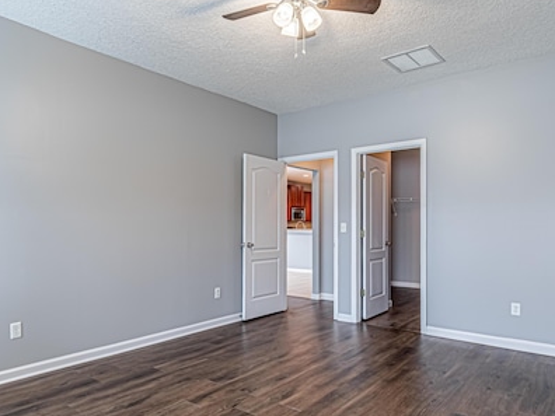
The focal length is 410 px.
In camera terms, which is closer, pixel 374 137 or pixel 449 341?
pixel 449 341

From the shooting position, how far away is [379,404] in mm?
2772

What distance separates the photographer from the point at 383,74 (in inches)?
176

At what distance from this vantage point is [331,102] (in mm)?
5455

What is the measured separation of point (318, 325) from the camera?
4970mm

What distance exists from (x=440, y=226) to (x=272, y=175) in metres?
2.25

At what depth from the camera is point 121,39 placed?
360 centimetres

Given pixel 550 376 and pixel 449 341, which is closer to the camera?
pixel 550 376

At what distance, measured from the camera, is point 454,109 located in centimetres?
452

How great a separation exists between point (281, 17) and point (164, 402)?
2670 millimetres

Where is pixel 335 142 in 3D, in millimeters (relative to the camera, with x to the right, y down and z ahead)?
(754, -850, 5447)

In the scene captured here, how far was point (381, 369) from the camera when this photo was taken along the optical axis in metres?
3.47

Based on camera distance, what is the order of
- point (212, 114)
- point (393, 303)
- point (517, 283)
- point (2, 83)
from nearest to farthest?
point (2, 83) < point (517, 283) < point (212, 114) < point (393, 303)

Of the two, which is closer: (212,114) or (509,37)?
(509,37)

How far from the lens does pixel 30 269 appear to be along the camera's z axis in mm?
3265

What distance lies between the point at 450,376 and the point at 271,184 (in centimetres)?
323

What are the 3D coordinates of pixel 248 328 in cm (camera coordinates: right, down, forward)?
(-35, 145, 484)

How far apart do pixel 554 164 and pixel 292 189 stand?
9.78 m

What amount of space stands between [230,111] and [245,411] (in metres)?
3.67

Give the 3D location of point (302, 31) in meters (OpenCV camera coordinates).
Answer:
(0.17, -1.23, 2.94)

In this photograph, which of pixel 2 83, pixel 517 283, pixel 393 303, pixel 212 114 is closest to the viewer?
pixel 2 83

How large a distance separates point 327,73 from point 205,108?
4.86 ft

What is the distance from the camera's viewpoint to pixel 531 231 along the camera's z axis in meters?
4.03
